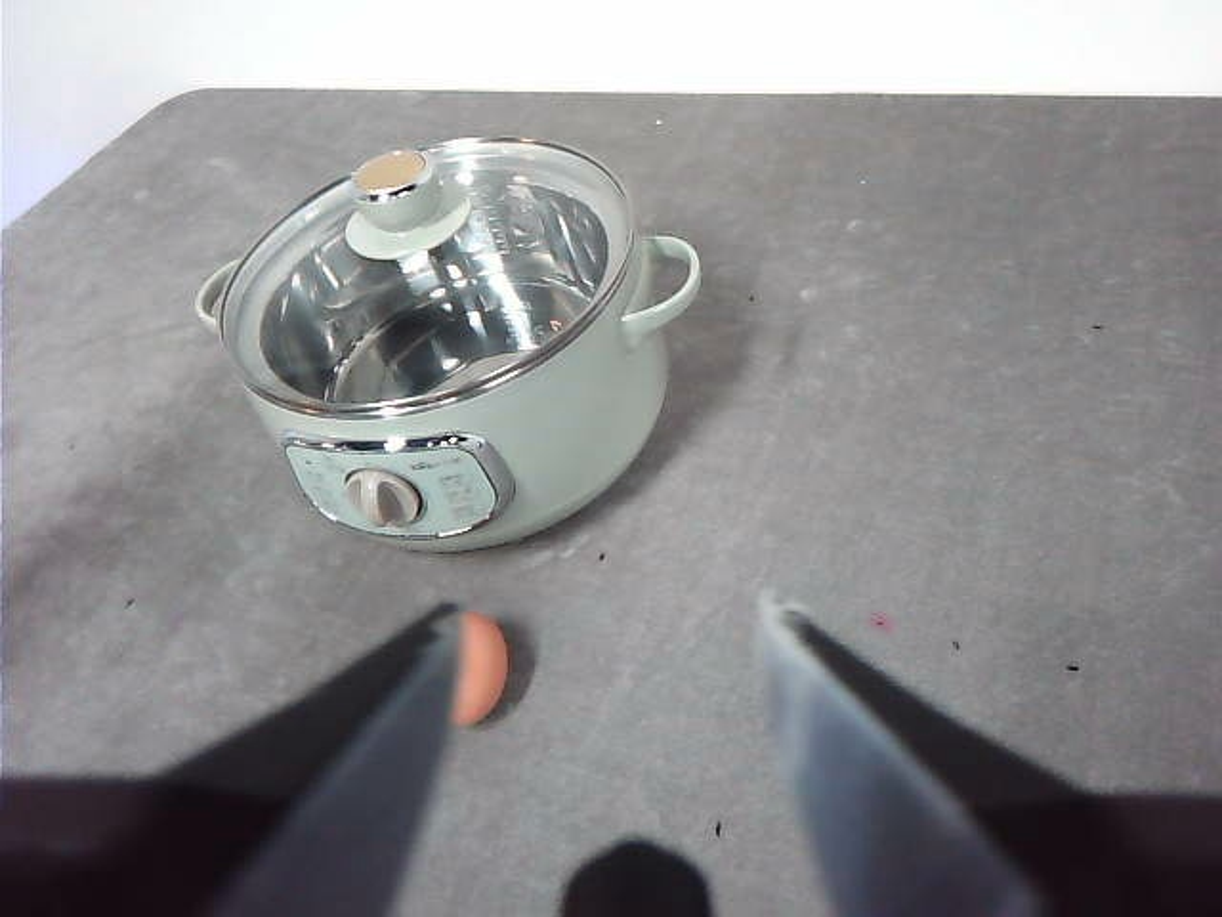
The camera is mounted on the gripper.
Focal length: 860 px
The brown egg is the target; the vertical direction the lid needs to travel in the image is down.
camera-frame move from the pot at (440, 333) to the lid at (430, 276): 0.1 centimetres to the left, 3.4 centimetres up and 2.4 centimetres back
